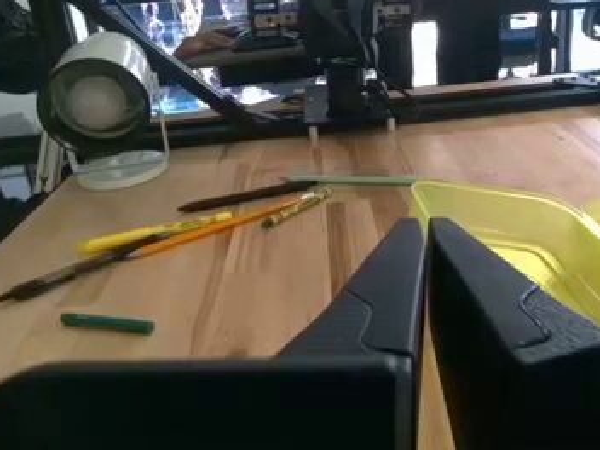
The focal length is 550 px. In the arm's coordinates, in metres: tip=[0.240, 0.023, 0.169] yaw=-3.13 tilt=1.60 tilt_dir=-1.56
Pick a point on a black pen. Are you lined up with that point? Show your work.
Black pen: pixel (26, 290)
Where the gripper would land if lowered straight down: below the picture
Error right in the picture ≈ -0.307 m
Error up in the picture ≈ 0.280 m
Picture right, in the arm's axes = (cos(yaw), sin(yaw)) = (cos(-3.13), sin(-3.13)) = (-1.000, -0.012)
Picture up, in the arm's axes = (-sin(yaw), cos(yaw)) = (0.012, -1.000)
Move = error right × picture right + error up × picture up = -0.307 × (-1.000, -0.012) + 0.280 × (0.012, -1.000) = (0.310, -0.276) m
Target = tip + move = (0.240, 0.023) + (0.310, -0.276) = (0.550, -0.253) m
Length of the move = √(0.310² + (-0.276)²) = 0.415 m
Lined up (within 0.02 m)? 0.415 ≥ 0.02, so no
